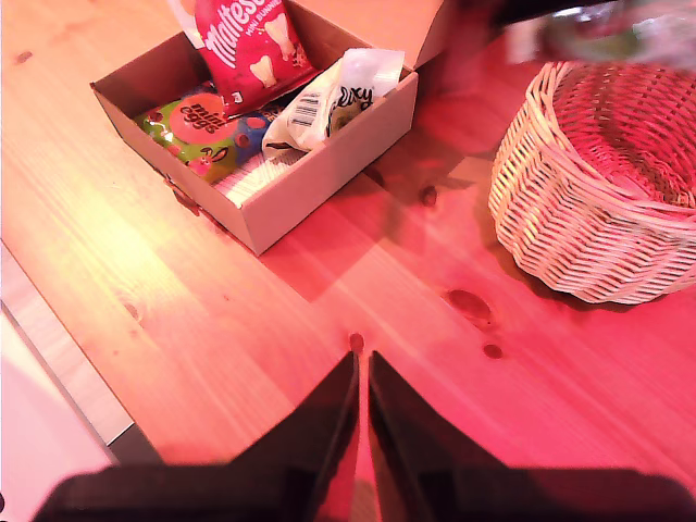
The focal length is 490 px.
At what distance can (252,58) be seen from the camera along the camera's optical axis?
18.31 inches

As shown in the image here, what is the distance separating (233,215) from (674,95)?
14.36 inches

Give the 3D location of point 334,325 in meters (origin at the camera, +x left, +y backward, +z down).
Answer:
(0.016, -0.382, 0.048)

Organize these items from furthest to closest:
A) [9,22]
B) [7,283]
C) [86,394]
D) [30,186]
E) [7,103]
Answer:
[9,22] → [7,103] → [30,186] → [7,283] → [86,394]

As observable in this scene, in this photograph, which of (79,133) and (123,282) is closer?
(123,282)

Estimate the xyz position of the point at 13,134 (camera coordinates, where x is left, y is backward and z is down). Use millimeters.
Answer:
(337, -485, -127)

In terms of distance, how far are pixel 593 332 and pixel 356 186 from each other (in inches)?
9.07

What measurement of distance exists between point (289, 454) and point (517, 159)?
308 mm

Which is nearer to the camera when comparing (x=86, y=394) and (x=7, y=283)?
(x=86, y=394)

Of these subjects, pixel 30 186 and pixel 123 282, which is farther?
pixel 30 186

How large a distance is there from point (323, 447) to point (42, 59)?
2.050 ft

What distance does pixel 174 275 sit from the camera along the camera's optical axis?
1.330 feet

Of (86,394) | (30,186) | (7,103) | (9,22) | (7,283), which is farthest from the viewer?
(9,22)

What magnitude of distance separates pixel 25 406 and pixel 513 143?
1.288 ft

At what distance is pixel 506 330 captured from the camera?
0.38 metres

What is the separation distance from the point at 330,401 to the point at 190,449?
0.915 ft

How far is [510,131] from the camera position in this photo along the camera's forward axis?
0.36 metres

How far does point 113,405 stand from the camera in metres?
0.35

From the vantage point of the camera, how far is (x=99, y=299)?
0.40 metres

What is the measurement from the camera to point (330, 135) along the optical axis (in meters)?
0.41

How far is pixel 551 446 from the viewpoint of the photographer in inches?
13.24

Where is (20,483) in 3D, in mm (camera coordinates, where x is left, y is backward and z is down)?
(221, -323, 145)

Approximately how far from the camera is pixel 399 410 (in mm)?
96
